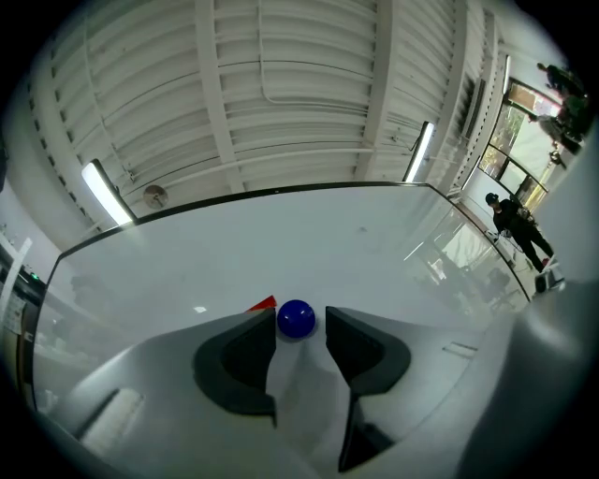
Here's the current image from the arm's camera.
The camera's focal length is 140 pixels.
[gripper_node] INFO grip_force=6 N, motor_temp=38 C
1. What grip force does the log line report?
The log line reports a grip force of 6 N.
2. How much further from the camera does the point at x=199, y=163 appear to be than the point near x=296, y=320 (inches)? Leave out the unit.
35.9
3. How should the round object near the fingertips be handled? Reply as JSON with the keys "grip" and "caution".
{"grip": "close both fingers gently and evenly around its middle", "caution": "it may roll away if it is nudged from one side"}
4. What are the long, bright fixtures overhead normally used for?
Lighting the room
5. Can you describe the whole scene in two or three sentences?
A gripper with two dark fingertips is at a pale, glossy surface, with a round blue object and a red piece close to its fingertips. Behind it is a large room with a white ribbed ceiling and bright tube-shaped lights. A person in dark clothes stands off to the right, near some windows.
